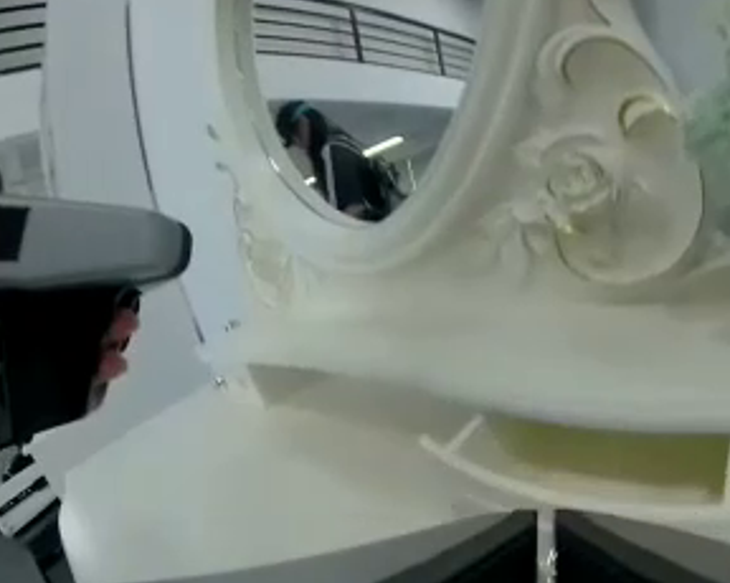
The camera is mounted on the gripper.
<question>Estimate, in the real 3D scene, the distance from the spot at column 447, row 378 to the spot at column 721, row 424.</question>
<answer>16.3 cm</answer>
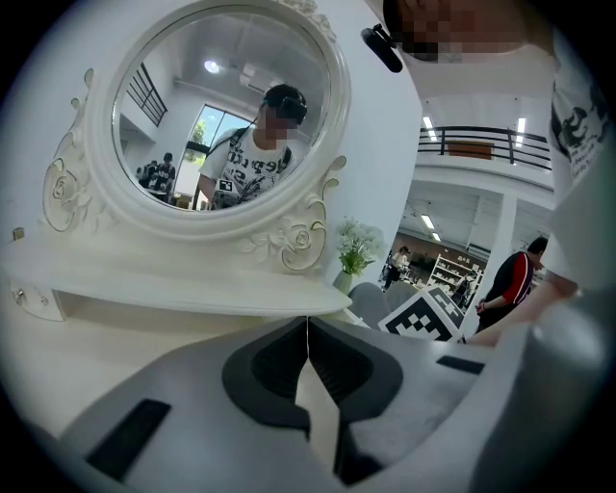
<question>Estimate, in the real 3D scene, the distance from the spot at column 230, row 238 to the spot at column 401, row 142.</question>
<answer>81.6 cm</answer>
